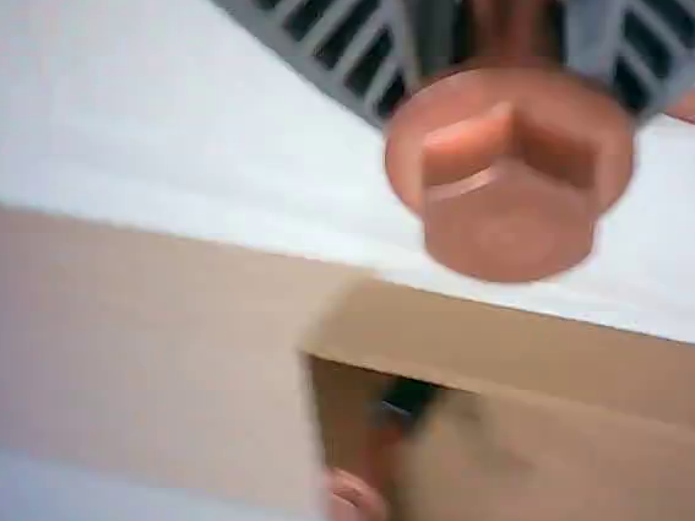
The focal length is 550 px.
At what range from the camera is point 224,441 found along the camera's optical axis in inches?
11.50

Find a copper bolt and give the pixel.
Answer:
(511, 175)

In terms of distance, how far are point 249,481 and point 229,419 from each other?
0.112 feet

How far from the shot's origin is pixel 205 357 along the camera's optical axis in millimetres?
317

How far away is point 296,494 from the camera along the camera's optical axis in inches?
11.28

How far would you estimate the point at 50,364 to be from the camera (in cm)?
29.0

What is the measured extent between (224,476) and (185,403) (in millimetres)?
44

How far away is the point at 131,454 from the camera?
27.6 centimetres

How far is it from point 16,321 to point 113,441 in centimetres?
8.5

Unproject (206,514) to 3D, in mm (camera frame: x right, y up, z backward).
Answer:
(-68, -123, -269)

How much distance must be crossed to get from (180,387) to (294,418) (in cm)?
6.4

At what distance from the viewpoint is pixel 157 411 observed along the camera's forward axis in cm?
29.2

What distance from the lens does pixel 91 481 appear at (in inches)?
10.37

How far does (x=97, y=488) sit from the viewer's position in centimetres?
26.2

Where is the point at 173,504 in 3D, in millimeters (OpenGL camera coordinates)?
(-84, -117, -267)
